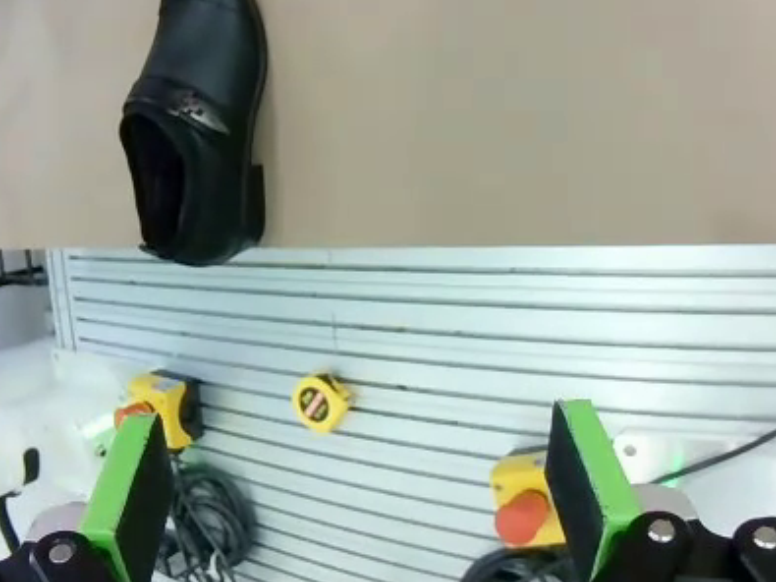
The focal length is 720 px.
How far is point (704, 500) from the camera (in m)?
0.50
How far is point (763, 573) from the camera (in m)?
0.08
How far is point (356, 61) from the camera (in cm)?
51.6
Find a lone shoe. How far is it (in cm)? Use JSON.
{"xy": [199, 97], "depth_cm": 52.3}
